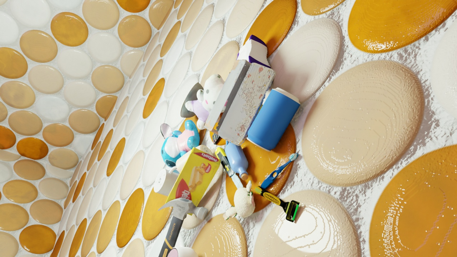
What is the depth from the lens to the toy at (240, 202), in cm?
80.0
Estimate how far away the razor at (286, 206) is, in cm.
73.1
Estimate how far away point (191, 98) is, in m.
1.232
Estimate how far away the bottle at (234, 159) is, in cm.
88.7
